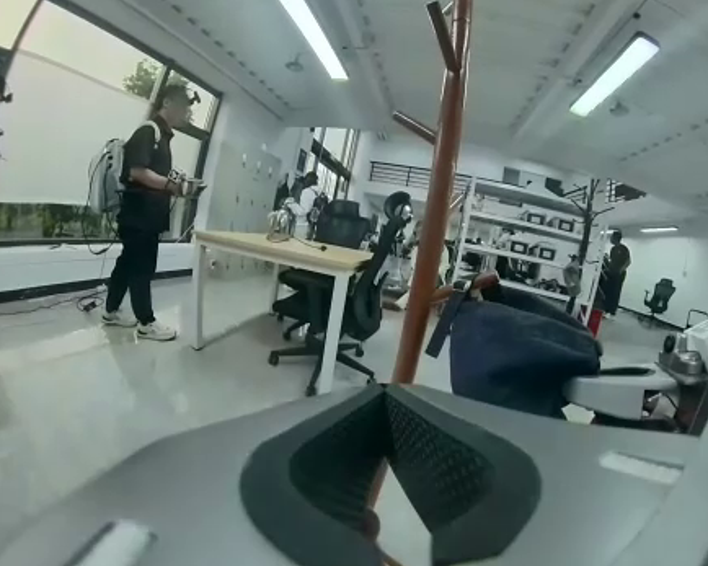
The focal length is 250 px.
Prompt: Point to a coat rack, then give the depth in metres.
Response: [449, 145], 0.27 meters

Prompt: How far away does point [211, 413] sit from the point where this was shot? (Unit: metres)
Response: It's about 1.02 meters away.

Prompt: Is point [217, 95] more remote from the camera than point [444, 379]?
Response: yes

